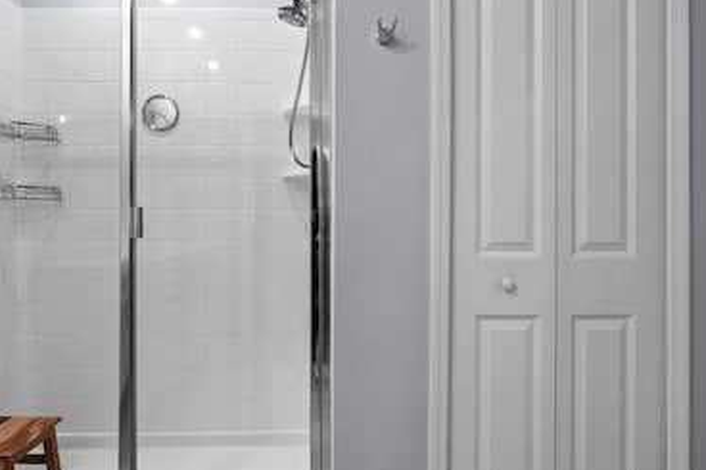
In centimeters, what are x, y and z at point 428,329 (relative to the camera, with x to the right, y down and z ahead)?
(22, 28, 199)

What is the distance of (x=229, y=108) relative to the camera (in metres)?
2.27

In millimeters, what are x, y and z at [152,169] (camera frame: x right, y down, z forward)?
(-656, -214, 2144)

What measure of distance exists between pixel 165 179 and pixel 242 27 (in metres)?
0.59

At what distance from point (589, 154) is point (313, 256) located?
0.90 metres

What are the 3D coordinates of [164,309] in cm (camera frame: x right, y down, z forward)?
(-63, 25, 220)

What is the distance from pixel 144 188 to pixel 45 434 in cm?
89

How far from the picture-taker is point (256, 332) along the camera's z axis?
232 cm

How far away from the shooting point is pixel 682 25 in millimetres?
1981

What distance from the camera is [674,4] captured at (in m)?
1.99

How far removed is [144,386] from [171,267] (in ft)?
1.30

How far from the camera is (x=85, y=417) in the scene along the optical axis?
2.23 m

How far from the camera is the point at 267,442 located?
2.30 metres

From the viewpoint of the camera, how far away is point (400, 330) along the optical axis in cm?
200

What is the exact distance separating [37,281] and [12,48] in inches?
31.6

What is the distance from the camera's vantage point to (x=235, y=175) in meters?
2.27

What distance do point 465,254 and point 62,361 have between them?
1.39m

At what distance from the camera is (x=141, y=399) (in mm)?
2168
